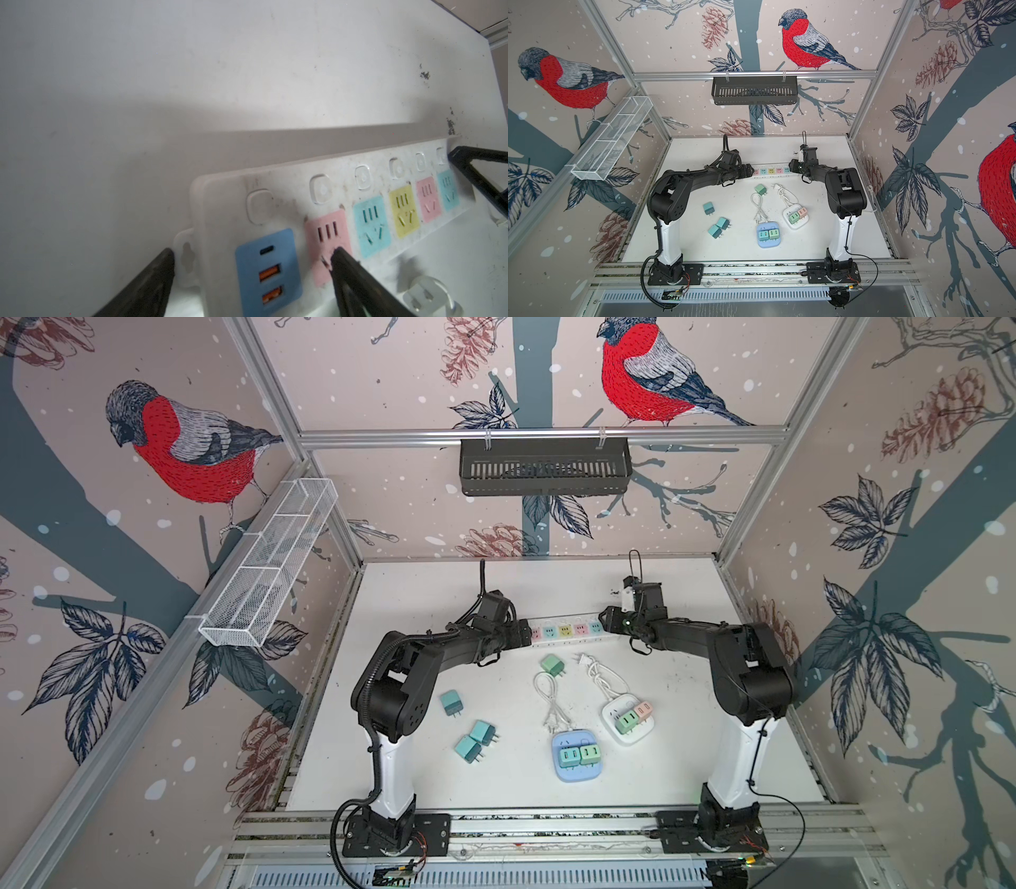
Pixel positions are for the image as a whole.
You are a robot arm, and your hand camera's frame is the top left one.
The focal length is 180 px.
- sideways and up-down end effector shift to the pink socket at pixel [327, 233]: 4.2 cm right / 0.7 cm up
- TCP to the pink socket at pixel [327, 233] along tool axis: 0.8 cm
